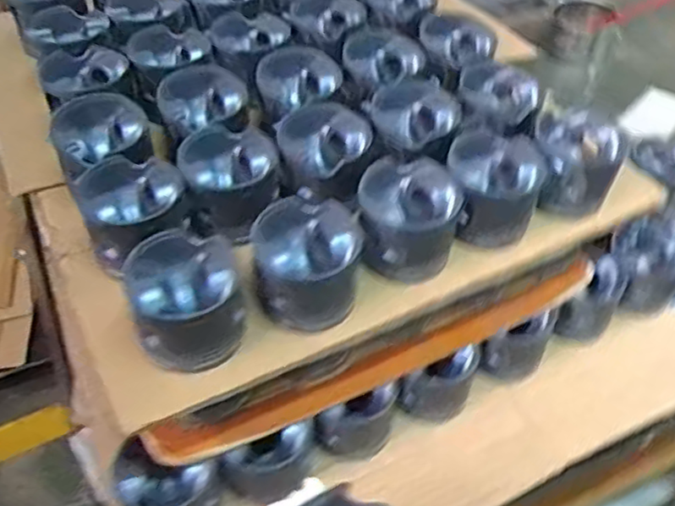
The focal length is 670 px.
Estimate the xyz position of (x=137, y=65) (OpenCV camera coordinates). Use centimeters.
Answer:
(-21.2, -19.9, 71.2)

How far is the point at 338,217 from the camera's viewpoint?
0.597m

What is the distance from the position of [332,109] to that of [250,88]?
0.096 metres

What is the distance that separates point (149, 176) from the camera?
0.617 metres

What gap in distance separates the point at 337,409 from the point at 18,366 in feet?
4.117

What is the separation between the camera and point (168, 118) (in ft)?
2.176

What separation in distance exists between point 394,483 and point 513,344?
18.9 cm

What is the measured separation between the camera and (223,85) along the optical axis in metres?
0.706

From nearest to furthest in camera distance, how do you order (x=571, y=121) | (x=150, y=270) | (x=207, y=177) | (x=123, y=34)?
1. (x=150, y=270)
2. (x=207, y=177)
3. (x=571, y=121)
4. (x=123, y=34)

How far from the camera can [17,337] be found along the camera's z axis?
162.6cm

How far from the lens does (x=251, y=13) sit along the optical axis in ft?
2.694

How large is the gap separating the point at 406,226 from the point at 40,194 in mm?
368

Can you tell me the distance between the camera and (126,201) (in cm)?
61.3

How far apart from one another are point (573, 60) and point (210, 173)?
97.7 cm

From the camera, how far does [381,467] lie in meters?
0.657

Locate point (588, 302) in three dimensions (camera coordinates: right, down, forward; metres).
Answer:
(0.274, 0.054, 0.733)

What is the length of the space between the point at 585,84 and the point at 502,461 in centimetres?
93.7

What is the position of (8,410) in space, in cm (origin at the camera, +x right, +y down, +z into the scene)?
(-78.3, 37.6, 159.8)

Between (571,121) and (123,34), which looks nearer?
(571,121)

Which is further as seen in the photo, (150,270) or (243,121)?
(243,121)

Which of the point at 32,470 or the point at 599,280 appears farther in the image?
the point at 32,470

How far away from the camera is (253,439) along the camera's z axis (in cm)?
59.9

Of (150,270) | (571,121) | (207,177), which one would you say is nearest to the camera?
(150,270)
